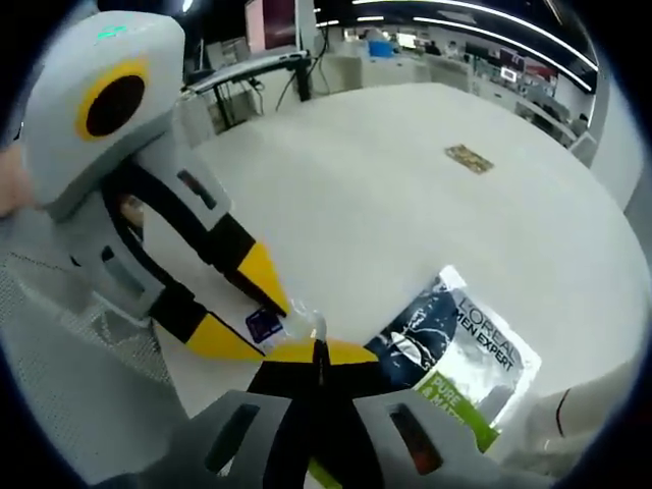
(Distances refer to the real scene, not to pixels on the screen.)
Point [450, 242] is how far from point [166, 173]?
It comes to 202 millimetres.
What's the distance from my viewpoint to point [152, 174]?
75 millimetres or so.
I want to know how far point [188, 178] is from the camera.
93 millimetres from the camera.
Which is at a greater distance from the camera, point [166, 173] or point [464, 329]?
The more distant is point [464, 329].
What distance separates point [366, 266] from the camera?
Roughly 155 millimetres.
